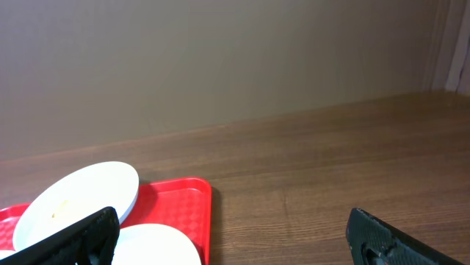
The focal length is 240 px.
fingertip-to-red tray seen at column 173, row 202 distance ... 315 millimeters
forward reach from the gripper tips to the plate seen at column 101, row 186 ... 271 millimeters
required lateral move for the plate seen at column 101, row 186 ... Left
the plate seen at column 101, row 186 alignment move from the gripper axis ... 237 millimeters to the left, 194 millimeters down
